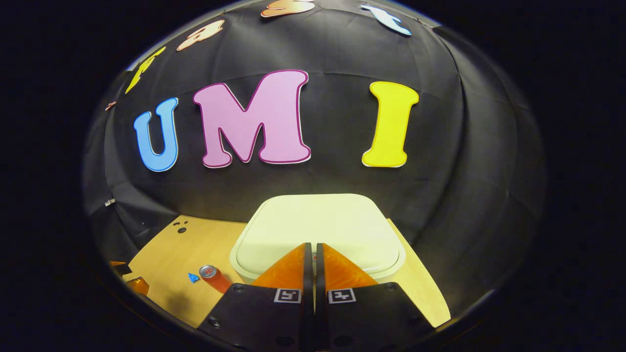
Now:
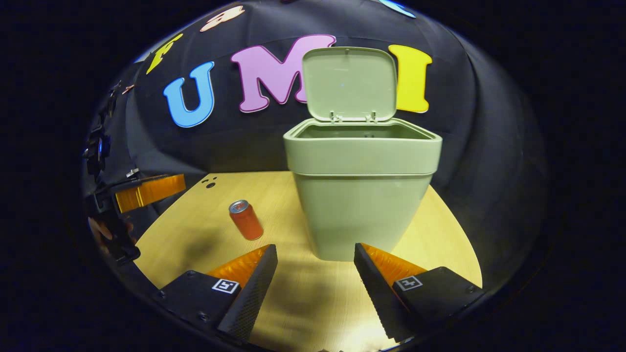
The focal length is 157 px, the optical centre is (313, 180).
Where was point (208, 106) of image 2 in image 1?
[172, 153]
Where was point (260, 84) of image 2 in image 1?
[222, 136]
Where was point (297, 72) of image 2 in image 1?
[261, 124]
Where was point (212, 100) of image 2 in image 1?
[175, 147]
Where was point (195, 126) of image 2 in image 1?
[162, 172]
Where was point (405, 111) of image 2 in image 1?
[379, 167]
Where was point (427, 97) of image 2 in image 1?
[406, 147]
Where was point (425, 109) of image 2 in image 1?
[402, 162]
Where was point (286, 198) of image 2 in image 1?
hidden
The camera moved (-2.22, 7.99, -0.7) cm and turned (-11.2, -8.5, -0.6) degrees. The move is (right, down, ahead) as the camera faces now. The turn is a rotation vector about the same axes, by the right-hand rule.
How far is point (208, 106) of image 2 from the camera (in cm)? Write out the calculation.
Same point in image 1: (172, 153)
Lens distortion: too large to triangulate
Depth by eye ≈ 28.8 cm
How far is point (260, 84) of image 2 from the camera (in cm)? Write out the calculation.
Same point in image 1: (222, 136)
Lens distortion: too large to triangulate
Depth by eye ≈ 25.7 cm
